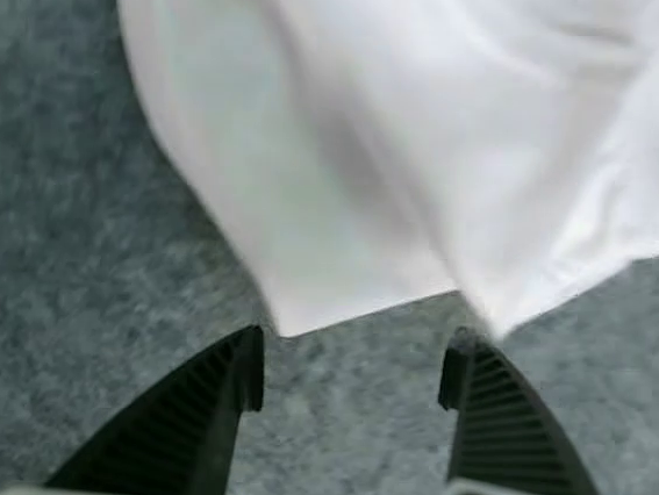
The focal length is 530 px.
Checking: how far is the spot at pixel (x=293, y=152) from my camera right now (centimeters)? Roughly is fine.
14 centimeters

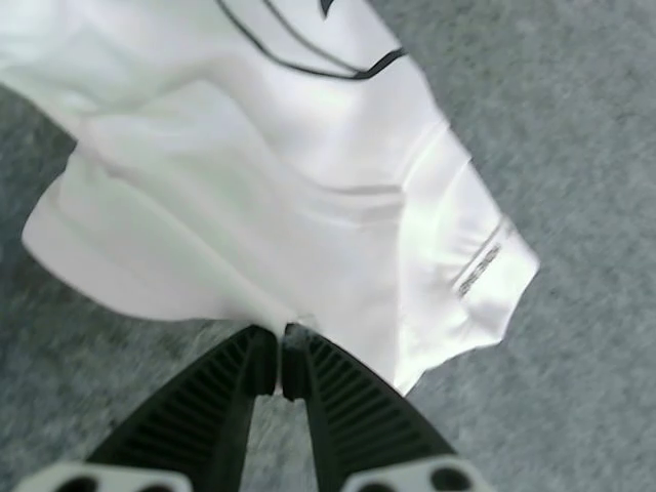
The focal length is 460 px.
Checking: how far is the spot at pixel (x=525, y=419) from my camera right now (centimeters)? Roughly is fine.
23 centimeters

